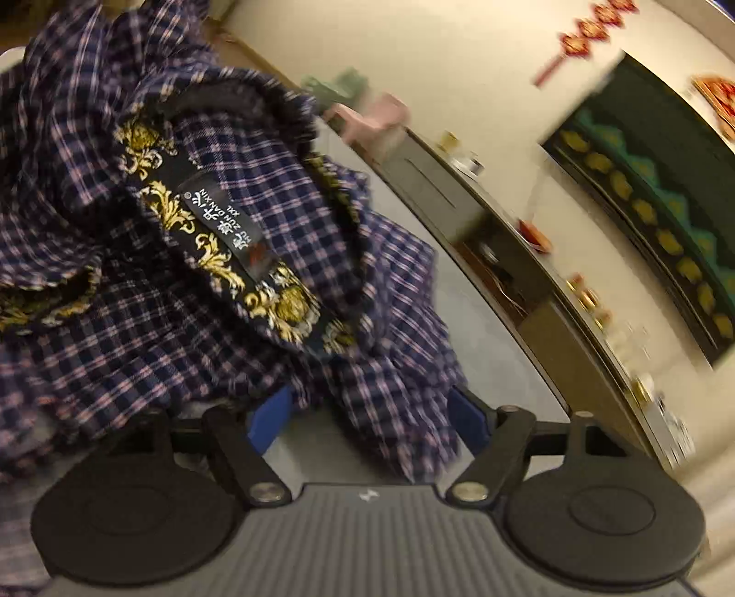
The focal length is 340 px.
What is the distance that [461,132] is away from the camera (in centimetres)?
182.4

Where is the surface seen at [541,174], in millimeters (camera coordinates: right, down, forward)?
(952, -770, 1583)

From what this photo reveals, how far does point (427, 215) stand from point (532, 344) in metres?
0.821

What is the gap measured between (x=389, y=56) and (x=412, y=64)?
0.766ft

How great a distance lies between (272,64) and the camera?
2768 millimetres

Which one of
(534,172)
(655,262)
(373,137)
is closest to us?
(655,262)

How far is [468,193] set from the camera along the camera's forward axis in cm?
154.0

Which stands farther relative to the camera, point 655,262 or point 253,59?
point 253,59

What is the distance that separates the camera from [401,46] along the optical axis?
1.928m

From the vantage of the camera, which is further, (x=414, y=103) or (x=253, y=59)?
(x=253, y=59)

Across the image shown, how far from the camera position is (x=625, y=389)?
1.188 metres

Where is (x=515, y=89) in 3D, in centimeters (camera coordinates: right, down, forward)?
(87.3, -133.0, 155.7)

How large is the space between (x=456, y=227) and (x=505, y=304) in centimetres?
44.4

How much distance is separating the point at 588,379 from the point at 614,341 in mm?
293

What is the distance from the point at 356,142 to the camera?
2.146 metres

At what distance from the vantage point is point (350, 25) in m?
2.128

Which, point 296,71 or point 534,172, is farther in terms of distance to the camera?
point 296,71

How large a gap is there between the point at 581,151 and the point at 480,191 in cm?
60.5

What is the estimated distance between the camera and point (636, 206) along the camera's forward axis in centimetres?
122.6

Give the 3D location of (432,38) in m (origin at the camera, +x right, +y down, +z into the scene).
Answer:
(0.460, -1.918, 1.776)

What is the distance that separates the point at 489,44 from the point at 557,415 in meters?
2.233

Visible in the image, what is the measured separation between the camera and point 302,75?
2.537 m

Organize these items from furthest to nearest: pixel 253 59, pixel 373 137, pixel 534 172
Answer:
pixel 253 59, pixel 373 137, pixel 534 172
